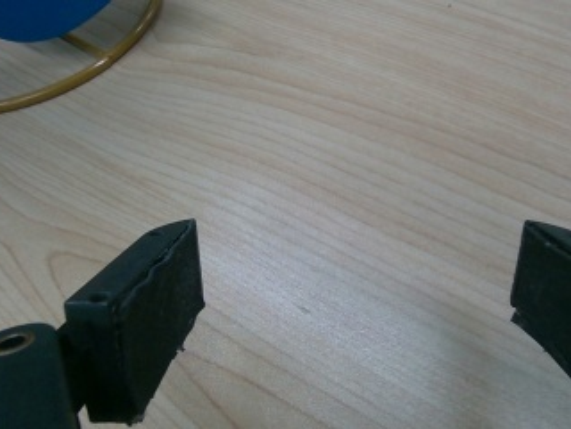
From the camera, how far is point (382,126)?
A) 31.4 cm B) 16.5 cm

B

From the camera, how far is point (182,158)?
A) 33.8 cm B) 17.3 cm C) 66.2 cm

B

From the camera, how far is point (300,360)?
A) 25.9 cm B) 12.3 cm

B

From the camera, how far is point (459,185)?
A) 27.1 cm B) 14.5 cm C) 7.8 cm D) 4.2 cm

B

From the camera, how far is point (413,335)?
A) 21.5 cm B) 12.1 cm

B

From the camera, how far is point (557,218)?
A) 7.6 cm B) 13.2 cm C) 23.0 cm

B

